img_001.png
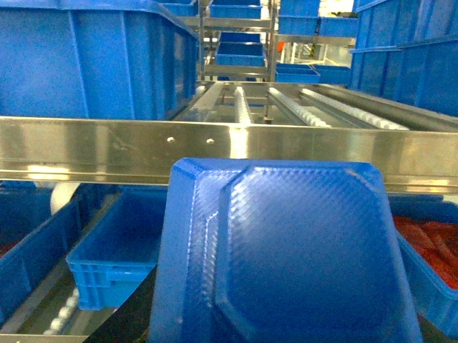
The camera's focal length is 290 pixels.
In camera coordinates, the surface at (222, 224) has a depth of 2.5 inches.
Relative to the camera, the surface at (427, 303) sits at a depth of 27.6 inches.
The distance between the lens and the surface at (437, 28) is 28.7 inches.
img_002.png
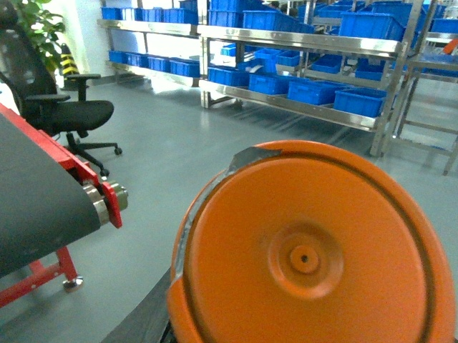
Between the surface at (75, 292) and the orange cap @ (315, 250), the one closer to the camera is the orange cap @ (315, 250).
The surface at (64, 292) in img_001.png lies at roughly 31.3 inches from the camera.
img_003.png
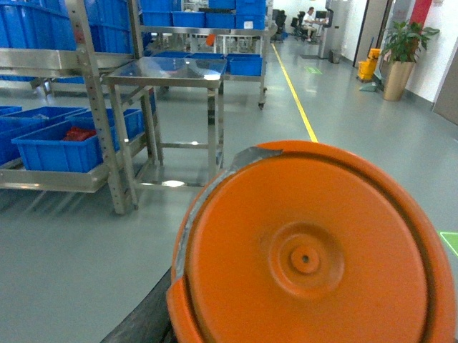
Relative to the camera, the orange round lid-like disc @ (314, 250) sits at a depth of 3.1 inches.
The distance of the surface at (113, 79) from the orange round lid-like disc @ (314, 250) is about 57.1 inches.
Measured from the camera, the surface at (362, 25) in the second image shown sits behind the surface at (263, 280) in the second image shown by 76.5 inches.
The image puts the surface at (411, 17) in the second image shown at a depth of 76.1 inches.
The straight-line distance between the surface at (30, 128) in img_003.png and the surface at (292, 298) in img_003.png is 76.9 inches.
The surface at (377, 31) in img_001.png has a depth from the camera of 38.7 inches.
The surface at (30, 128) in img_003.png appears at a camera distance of 63.4 inches.
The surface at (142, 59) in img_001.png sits 14.7 inches from the camera.
